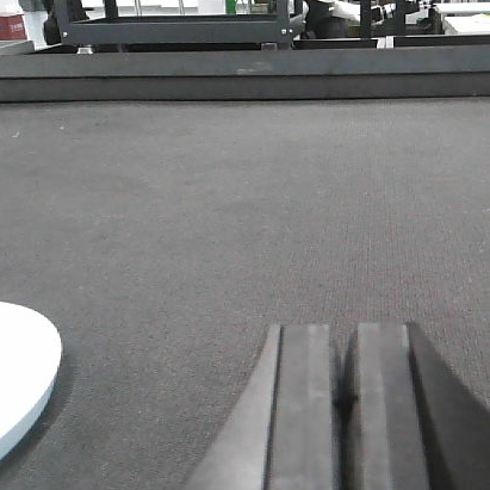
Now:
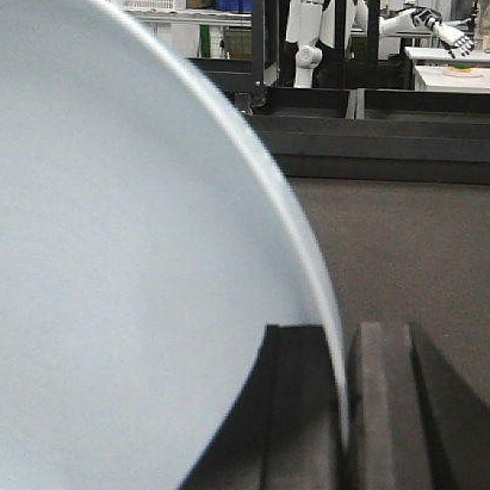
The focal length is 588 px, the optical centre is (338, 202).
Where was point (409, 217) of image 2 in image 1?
[444, 123]
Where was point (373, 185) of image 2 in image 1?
[405, 101]
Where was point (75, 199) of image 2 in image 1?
out of view
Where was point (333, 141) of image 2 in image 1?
[361, 58]
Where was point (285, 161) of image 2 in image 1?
[313, 83]
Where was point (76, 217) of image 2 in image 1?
out of view
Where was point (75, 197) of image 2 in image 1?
out of view
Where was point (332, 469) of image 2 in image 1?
on the gripper
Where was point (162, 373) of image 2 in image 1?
out of view
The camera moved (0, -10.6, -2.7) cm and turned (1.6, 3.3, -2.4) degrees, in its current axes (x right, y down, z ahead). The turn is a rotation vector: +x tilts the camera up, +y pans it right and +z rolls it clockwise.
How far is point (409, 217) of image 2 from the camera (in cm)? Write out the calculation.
Same point in image 1: (444, 123)
Lens distortion: small
With the camera's turn undone = (444, 123) rotated by (-1.6, -3.3, 2.4) degrees = (412, 144)
Shift in y = 144 - 217 = -73 px
Pixels from centre = 144 - 202 = -58 px
Depth = (focal length · move down - pixels from centre · move ahead) / shift = (588 · (-10.6) - (-58) · (-2.7)) / (-73) = (-6232.8 - 156.6) / (-73) = -6389.4 / (-73) = 87.5 cm
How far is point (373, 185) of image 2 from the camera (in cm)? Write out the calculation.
Same point in image 1: (405, 101)
Lens distortion: small
With the camera's turn undone = (405, 101) rotated by (-1.6, -3.3, 2.4) degrees = (374, 120)
Shift in y = 120 - 185 = -65 px
Pixels from centre = 120 - 202 = -82 px
Depth = (focal length · move down - pixels from centre · move ahead) / shift = (588 · (-10.6) - (-82) · (-2.7)) / (-65) = (-6232.8 - 221.4) / (-65) = -6454.2 / (-65) = 99.3 cm
